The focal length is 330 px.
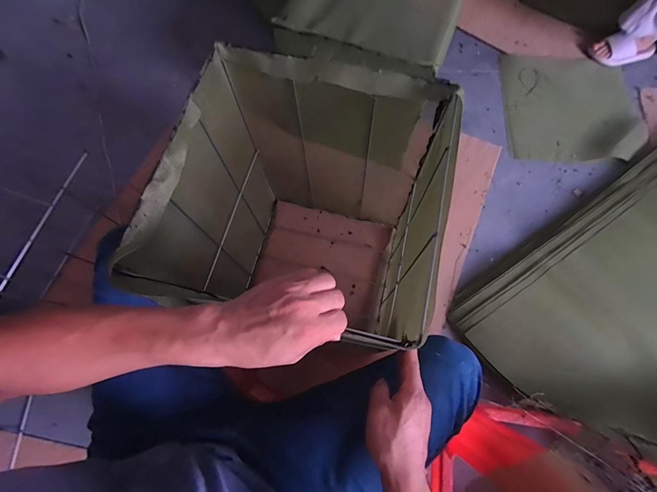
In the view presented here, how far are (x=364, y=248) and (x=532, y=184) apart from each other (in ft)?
1.97

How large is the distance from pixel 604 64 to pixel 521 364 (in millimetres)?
1179

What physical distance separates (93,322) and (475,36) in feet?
5.08

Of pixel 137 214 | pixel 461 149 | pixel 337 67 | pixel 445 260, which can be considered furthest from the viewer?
pixel 461 149

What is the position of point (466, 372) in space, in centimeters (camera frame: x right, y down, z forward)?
(21.7, 19.9, 51.6)

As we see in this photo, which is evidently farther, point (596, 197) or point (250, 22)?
point (250, 22)

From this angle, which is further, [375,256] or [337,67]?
[375,256]

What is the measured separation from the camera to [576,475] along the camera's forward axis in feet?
1.36

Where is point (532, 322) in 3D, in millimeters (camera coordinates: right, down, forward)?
(548, 206, 884)

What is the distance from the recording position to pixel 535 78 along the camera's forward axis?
3.978 ft

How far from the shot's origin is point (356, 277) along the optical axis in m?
0.98

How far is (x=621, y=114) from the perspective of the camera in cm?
112.5

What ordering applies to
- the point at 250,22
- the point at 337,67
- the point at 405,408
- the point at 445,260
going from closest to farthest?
the point at 405,408
the point at 337,67
the point at 445,260
the point at 250,22

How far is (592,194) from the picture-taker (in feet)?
3.45

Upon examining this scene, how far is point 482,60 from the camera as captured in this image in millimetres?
1248

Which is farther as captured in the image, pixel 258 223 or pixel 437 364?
pixel 258 223

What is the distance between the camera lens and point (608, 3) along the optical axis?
3.839 ft

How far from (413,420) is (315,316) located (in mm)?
174

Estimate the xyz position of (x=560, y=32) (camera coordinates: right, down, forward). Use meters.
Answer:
(0.893, -0.821, 1.264)

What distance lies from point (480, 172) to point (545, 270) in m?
0.36

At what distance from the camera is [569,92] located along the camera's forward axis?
1179 millimetres

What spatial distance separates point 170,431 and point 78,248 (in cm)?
81.9

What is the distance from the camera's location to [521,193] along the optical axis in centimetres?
107.1
